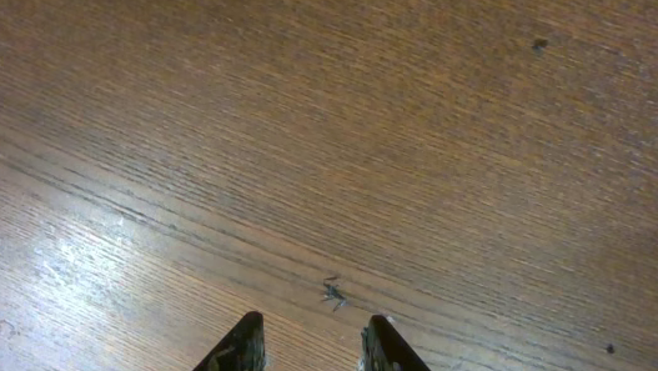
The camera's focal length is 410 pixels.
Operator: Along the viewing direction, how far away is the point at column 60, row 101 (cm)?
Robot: 18.7 centimetres
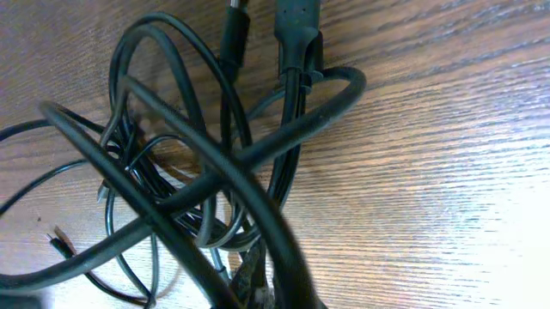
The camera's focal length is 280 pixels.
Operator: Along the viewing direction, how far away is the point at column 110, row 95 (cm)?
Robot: 15.6 centimetres
